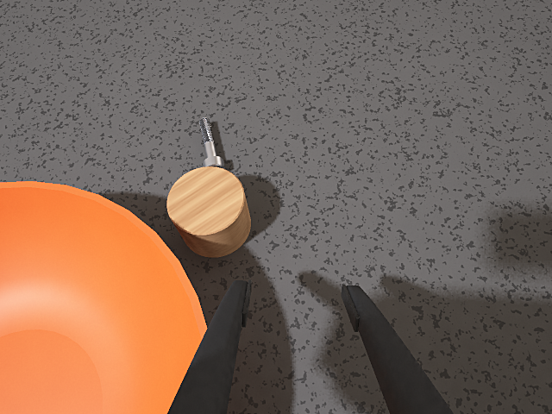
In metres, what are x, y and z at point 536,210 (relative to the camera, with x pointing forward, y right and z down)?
(0.211, 0.131, 0.002)

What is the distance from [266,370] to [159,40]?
226mm

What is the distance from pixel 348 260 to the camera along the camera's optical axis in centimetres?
20.4

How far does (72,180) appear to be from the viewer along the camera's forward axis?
0.235 metres

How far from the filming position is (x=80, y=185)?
0.233 m

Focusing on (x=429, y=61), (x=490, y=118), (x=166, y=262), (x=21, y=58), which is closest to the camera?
(x=166, y=262)

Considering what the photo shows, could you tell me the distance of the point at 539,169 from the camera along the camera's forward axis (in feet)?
0.728

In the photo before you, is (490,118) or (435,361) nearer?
(435,361)

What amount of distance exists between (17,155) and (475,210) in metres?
0.258

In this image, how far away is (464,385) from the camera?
0.574 feet

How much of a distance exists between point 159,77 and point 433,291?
8.13 inches

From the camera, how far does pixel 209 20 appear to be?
0.293 m

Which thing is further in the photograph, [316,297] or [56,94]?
[56,94]

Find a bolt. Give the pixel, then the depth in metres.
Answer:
[210, 145], 0.231 metres

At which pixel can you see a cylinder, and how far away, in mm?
(210, 211), 188 mm

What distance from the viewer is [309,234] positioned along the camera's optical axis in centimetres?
21.2

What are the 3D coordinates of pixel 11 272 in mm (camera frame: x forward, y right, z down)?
(196, -124, 31)

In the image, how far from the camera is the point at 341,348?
185 mm

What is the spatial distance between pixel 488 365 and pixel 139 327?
151 millimetres
